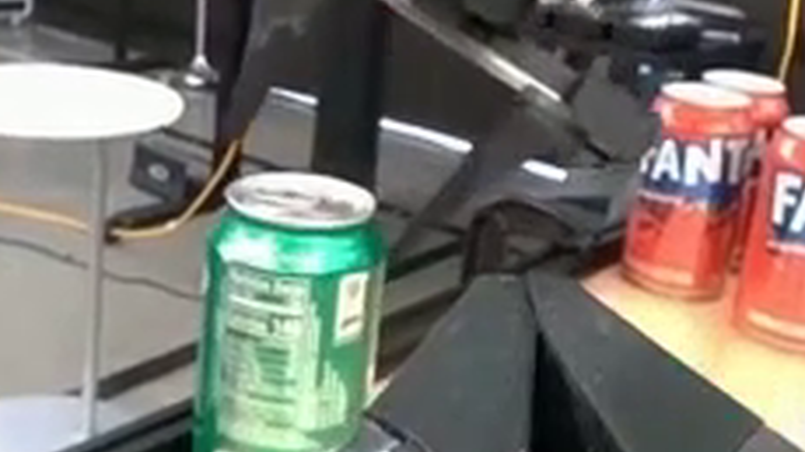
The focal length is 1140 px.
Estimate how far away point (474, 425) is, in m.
0.073
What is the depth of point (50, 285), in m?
2.688
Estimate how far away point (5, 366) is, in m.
2.278
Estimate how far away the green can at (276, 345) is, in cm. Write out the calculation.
Real size ≈ 6.4 cm
Edge pixels: (201, 339), (372, 353)
Size in pixels = √((372 - 201)² + (353 - 339)²) = 172 px
Distance from the camera = focal length · real size / size in pixels = 1140 · 6.4 / 172 = 42.4 cm
